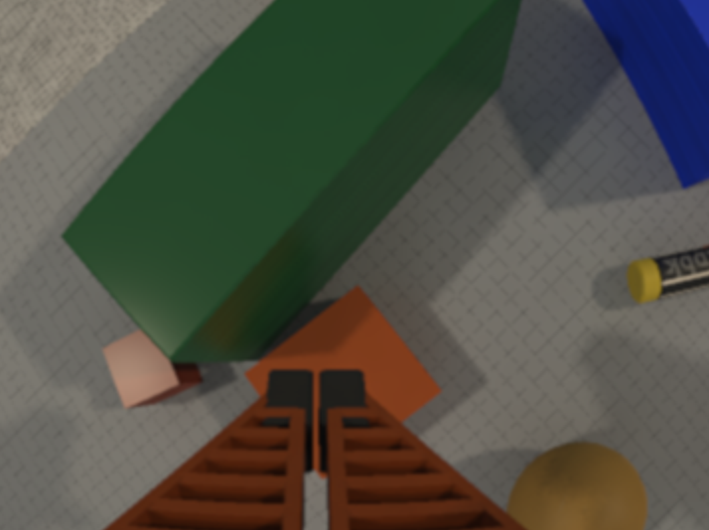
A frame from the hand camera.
the marker located at (698, 268) L/R of the jaws = right
the ball located at (582, 505) offset left or right of the jaws = 9.1 cm right
sideways alignment to the cube located at (147, 372) = 7.2 cm left
axial distance tip to the block located at (302, 135) = 7.6 cm
